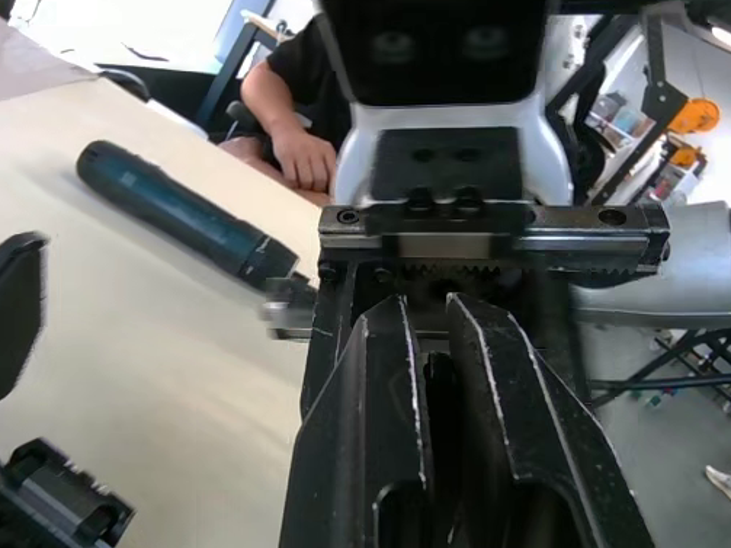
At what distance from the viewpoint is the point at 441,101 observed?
132 mm

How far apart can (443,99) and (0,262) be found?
0.321ft

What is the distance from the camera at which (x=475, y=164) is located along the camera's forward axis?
0.133 meters

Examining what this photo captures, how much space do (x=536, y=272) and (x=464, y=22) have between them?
0.182ft

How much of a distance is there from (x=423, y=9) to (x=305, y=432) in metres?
0.083

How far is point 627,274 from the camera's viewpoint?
0.421 feet

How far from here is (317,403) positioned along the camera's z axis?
70 millimetres

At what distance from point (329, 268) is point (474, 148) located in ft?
0.143

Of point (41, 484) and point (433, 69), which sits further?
point (41, 484)

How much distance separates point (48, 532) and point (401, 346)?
0.409 feet

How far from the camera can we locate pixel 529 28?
11.2 centimetres

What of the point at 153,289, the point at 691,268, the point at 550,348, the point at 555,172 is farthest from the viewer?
the point at 153,289

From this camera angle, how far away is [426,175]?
132 millimetres

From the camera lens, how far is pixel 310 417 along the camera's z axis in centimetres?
6.8

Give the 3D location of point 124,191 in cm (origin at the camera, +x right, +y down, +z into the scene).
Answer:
(-17.6, -6.0, 42.1)

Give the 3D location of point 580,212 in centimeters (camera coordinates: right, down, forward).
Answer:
(4.8, -1.4, 12.7)

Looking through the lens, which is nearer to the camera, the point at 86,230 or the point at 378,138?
the point at 378,138

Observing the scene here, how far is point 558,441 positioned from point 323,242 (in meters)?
0.082

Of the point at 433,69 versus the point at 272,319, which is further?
the point at 272,319

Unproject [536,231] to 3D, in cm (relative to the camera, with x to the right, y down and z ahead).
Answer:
(3.7, -0.9, 12.4)

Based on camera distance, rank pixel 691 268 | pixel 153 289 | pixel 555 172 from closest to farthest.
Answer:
1. pixel 555 172
2. pixel 691 268
3. pixel 153 289

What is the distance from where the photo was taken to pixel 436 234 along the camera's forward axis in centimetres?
12.4

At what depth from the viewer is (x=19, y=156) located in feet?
1.346
